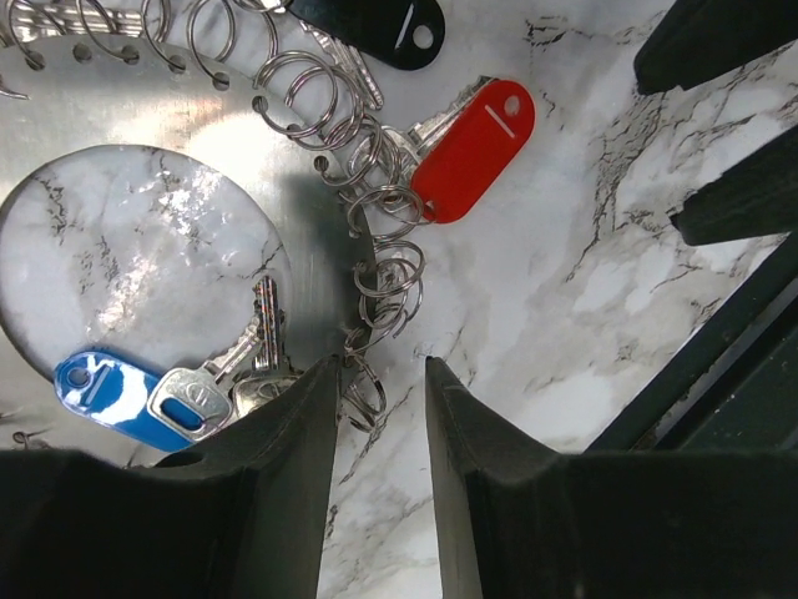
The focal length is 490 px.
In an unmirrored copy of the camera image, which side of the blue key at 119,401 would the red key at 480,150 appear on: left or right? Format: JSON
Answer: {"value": "right"}
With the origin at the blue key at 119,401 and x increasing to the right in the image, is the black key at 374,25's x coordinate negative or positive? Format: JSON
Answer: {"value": "positive"}
